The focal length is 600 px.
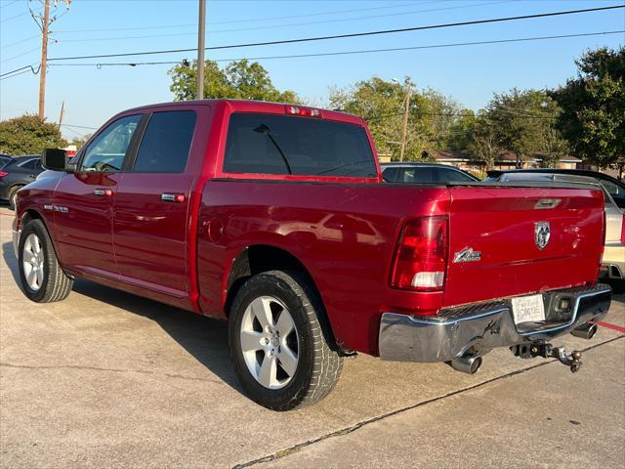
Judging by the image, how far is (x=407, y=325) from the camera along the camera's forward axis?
2955mm

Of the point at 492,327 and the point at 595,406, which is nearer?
the point at 492,327

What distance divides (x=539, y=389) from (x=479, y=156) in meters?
61.2

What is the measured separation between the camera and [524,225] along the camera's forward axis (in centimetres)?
336

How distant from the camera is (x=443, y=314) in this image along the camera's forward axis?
3.04m

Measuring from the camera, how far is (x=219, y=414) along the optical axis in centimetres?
360

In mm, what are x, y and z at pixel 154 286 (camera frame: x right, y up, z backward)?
(-1183, -392, -4520)

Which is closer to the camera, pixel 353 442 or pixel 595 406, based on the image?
pixel 353 442

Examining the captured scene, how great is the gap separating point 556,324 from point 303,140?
226 cm

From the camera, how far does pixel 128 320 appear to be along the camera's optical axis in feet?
18.3

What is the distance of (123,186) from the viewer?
187 inches

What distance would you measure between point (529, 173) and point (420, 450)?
20.3 feet

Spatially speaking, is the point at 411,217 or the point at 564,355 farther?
the point at 564,355

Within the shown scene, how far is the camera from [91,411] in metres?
3.57

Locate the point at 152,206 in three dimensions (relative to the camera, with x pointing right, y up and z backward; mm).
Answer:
(-1167, 203, -4406)

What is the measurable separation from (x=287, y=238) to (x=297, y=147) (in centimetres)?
135

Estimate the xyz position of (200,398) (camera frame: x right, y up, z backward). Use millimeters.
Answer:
(-713, -1043, -3842)

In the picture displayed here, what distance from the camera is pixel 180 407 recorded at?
3670mm

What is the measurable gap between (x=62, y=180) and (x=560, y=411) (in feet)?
15.0

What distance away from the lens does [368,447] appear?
3254 millimetres

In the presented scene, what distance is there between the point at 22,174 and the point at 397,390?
15.9 metres
